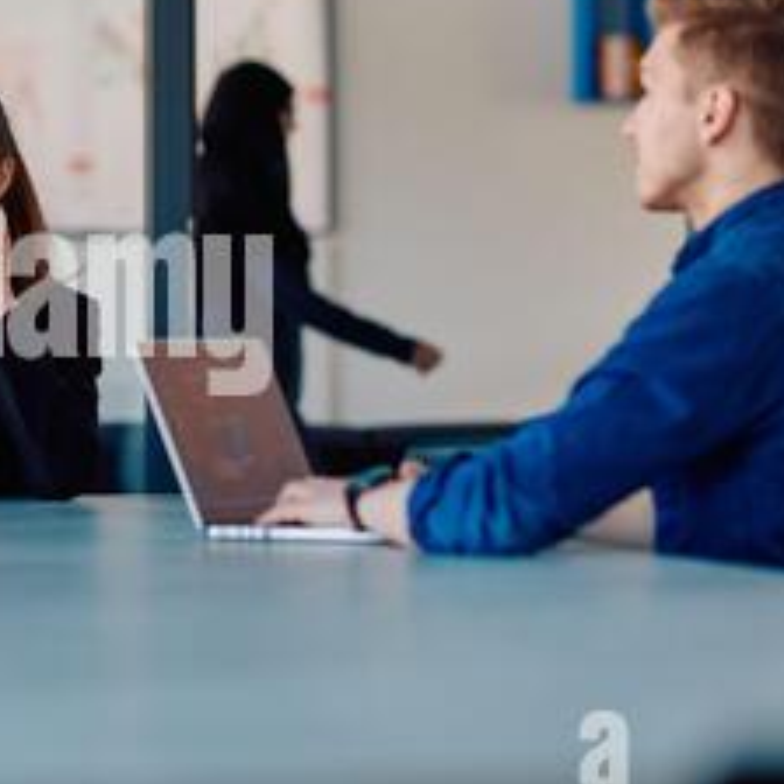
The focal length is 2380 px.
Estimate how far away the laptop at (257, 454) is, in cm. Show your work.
Opposite edges: (144, 346), (377, 542)
True span ≈ 38.1 cm
Span in the image = √((377 - 144)² + (542 - 346)²) = 304 px
Distance = focal length · true span / span in the image = 2380 · 38.1 / 304 = 298.3 cm
